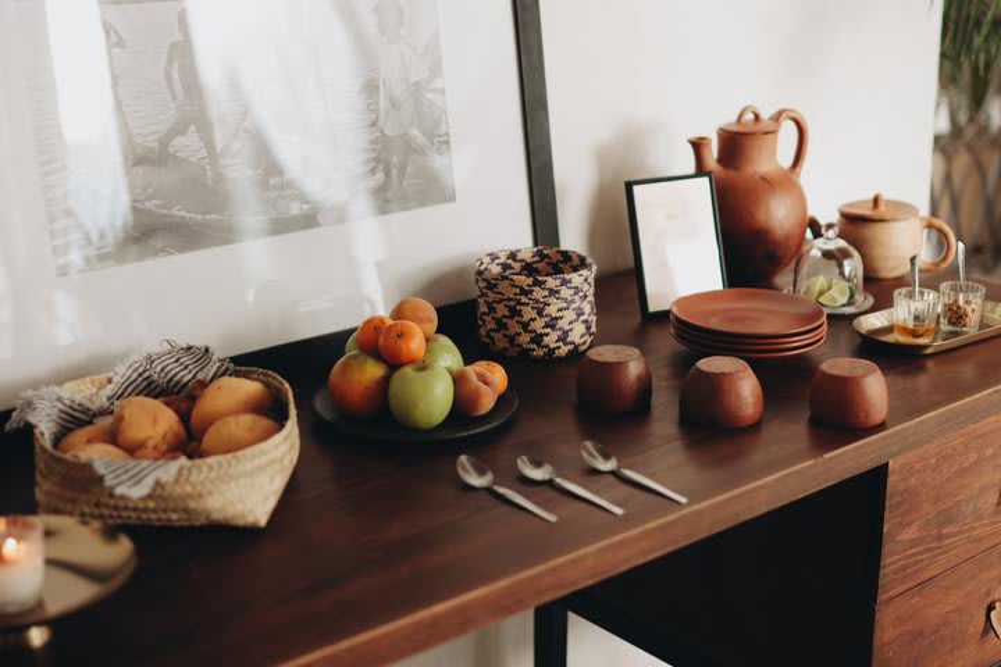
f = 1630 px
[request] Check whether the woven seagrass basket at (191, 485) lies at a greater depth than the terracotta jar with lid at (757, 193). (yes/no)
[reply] no
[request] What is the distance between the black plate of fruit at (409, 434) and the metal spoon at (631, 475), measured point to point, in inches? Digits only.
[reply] 10.7
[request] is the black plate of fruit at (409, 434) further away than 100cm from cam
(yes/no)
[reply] yes
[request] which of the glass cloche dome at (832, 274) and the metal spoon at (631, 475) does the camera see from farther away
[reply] glass cloche dome
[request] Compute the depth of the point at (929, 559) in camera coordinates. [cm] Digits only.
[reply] 204.9
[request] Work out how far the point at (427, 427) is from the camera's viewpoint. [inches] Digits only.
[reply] 75.4
